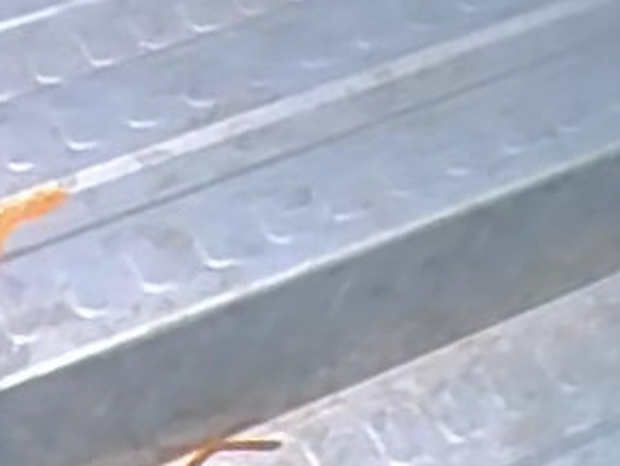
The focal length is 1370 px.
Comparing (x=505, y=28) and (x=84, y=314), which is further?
(x=505, y=28)

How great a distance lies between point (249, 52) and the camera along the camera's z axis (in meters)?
0.576

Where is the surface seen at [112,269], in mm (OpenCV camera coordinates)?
(-74, 14, 511)

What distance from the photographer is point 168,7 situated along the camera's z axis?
0.647 m

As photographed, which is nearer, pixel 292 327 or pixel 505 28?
pixel 292 327

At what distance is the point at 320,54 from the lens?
1.883ft

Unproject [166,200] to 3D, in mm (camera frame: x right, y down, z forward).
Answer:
(-56, -12, 529)

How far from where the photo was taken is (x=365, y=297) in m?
0.532

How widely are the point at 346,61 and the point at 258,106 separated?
0.044 m

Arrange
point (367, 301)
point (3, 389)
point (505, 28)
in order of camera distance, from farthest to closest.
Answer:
1. point (505, 28)
2. point (367, 301)
3. point (3, 389)

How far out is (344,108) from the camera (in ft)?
1.833

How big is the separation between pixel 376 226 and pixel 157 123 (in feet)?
0.325

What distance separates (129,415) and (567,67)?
0.763 ft

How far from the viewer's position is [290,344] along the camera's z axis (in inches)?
20.71

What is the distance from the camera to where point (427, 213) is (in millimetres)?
531

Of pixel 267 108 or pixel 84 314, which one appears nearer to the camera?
pixel 84 314

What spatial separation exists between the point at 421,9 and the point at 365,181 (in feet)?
0.312

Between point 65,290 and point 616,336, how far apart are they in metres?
0.223

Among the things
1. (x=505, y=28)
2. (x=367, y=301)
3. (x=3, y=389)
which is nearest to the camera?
(x=3, y=389)

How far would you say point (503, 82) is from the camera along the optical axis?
57.0 cm

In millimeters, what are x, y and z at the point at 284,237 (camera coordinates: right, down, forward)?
(-10, 2, 520)

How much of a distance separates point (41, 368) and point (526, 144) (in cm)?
21.0

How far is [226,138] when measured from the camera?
0.549 meters
